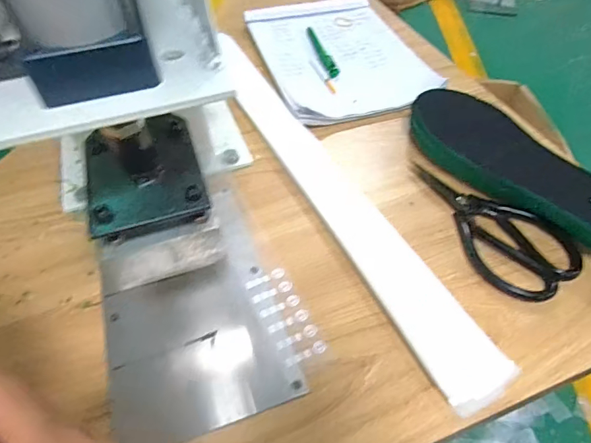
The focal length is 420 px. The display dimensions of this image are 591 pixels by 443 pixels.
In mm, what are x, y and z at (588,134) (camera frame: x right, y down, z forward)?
(1345, -402, 1919)

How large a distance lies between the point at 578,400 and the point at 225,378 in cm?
109.6

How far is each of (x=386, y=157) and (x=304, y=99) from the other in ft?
0.453

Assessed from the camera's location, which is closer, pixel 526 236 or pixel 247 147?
pixel 526 236

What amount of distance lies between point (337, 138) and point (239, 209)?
0.161 meters

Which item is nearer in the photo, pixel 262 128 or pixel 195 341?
pixel 195 341

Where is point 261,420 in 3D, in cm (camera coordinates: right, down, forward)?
(-2.5, 14.5, 30.9)

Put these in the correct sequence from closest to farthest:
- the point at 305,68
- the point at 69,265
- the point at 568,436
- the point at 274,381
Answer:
1. the point at 274,381
2. the point at 69,265
3. the point at 305,68
4. the point at 568,436

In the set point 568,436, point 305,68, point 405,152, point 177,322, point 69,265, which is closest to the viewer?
point 177,322

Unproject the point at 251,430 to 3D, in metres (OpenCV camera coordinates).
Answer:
(-0.031, 0.150, 0.304)

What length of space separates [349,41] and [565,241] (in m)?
0.432

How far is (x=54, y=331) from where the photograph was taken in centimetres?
36.3

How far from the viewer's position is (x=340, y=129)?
525mm

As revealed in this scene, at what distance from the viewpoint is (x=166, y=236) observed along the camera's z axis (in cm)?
29.3

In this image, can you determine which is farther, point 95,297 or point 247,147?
point 247,147

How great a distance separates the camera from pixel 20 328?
36.9 cm

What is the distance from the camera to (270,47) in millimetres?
639

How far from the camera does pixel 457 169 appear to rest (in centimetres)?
45.9

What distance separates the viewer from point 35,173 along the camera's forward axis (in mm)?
485

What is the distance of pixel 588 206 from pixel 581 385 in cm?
92.4

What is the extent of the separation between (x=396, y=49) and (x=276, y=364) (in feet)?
1.661

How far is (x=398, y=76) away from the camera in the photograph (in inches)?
22.95

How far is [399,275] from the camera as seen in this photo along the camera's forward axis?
14.97 inches
